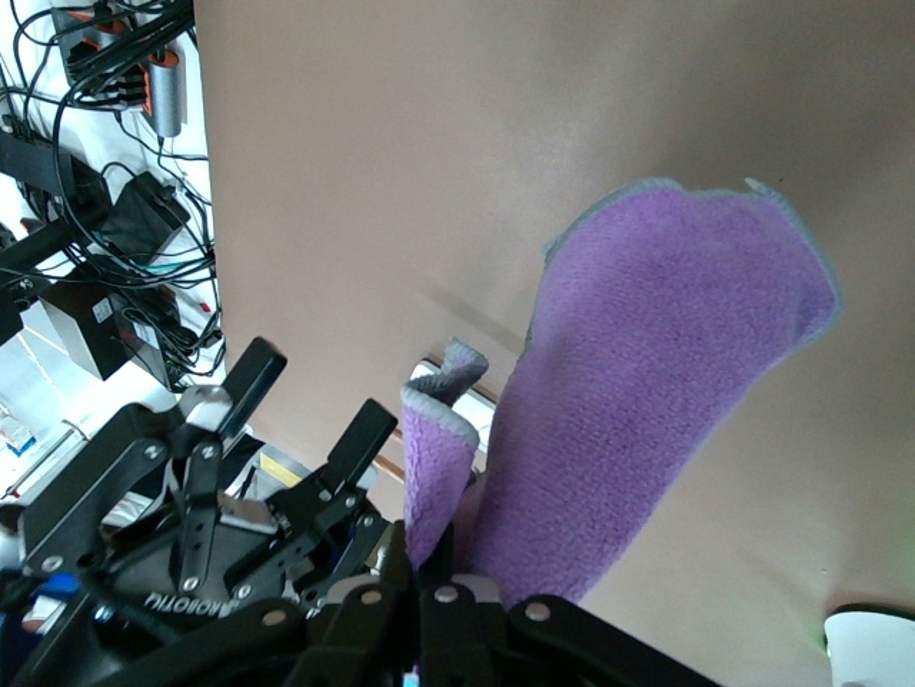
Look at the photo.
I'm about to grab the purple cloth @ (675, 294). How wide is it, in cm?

It's about 6.7cm across.

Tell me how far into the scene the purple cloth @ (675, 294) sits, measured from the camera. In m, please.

Roughly 0.172m.

